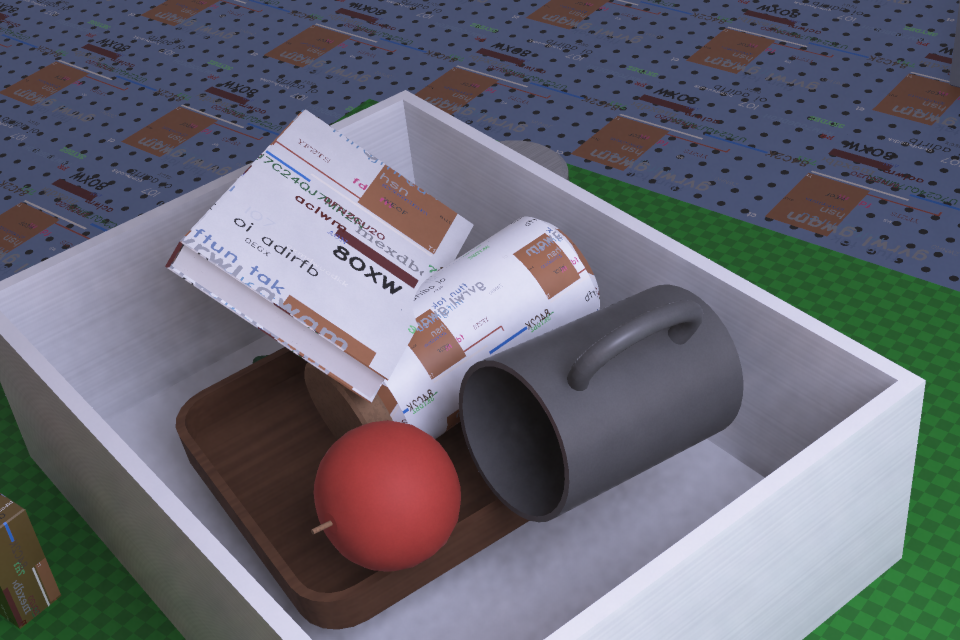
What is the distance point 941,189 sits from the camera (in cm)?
228.7

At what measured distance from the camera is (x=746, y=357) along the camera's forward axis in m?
0.733

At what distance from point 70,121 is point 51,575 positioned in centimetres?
213.6

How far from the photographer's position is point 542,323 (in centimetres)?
74.1

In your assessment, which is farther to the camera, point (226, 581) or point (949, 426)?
point (949, 426)

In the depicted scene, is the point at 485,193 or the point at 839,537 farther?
the point at 485,193

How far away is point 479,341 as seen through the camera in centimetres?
72.4

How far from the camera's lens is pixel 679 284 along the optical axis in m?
0.750

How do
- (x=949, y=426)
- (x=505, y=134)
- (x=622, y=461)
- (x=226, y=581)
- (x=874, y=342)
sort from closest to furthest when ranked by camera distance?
(x=226, y=581) → (x=622, y=461) → (x=949, y=426) → (x=874, y=342) → (x=505, y=134)

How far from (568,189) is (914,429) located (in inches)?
9.42

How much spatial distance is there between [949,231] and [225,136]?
4.251ft

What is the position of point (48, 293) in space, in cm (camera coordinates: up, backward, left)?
(1.5, -79.2, 24.1)

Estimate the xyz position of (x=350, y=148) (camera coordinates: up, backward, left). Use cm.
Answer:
(9.8, -80.6, 7.4)

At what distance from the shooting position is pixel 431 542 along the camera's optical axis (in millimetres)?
644

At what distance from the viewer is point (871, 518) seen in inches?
26.62

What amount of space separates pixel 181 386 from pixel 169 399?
0.042 feet

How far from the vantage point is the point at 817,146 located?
7.942 ft

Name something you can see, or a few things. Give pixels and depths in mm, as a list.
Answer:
- mug (599,400): 630 mm
- book (323,252): 720 mm
